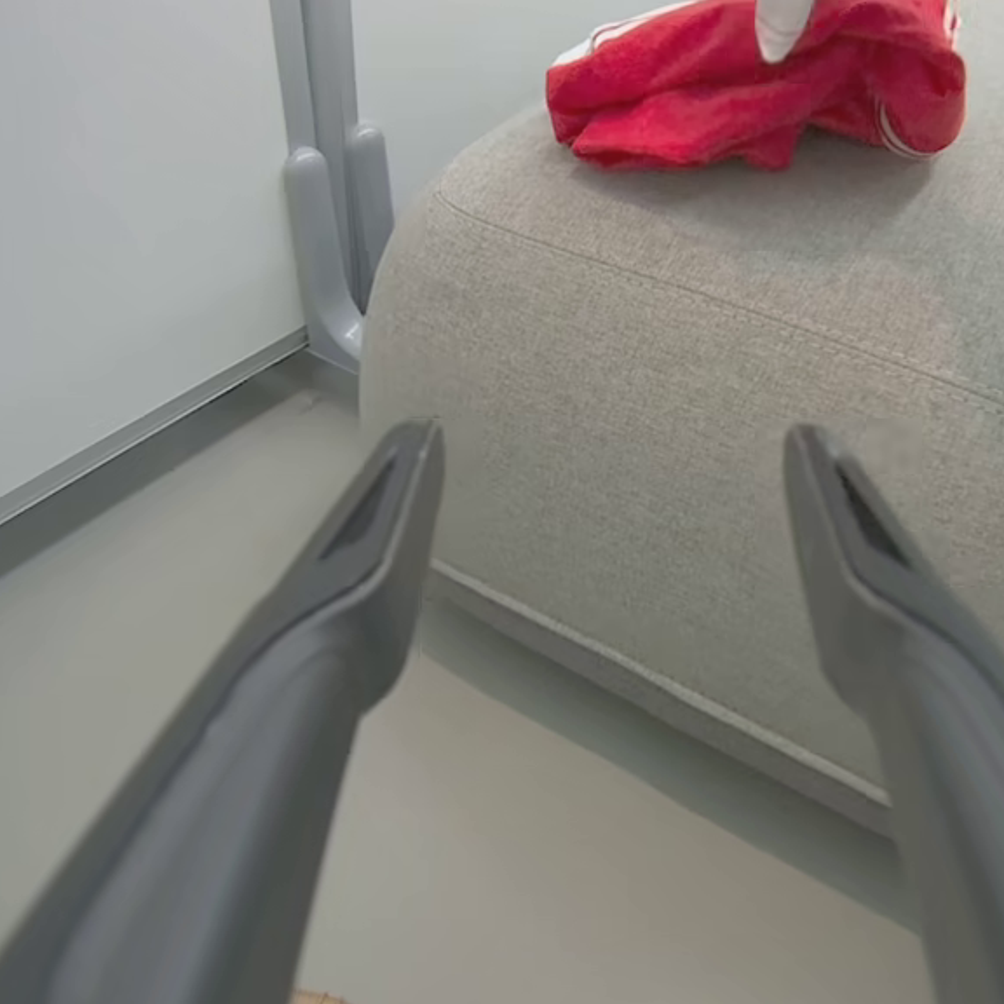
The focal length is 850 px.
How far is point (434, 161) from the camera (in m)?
0.825
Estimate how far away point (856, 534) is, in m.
0.087
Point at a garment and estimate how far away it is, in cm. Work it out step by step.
Pixel: (668, 98)
Edges: (547, 95), (960, 61)
Span in pixels = sqrt((960 - 547)^2 + (95 - 61)^2) = 414 px
Physical span: about 18.3 cm
Distance from the camera = focal length * physical span / span in pixels = 850 * 18.3 / 414 = 37.6 cm
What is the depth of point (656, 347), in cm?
37.4
